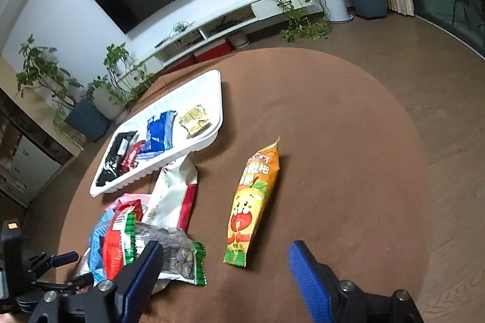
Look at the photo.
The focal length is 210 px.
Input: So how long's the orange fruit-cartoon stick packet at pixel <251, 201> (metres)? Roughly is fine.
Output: About 0.11 metres.
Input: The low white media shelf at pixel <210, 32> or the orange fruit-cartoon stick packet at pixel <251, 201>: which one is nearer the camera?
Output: The orange fruit-cartoon stick packet.
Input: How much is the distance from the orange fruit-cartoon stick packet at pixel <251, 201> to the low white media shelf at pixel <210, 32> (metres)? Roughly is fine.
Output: About 2.11 metres.
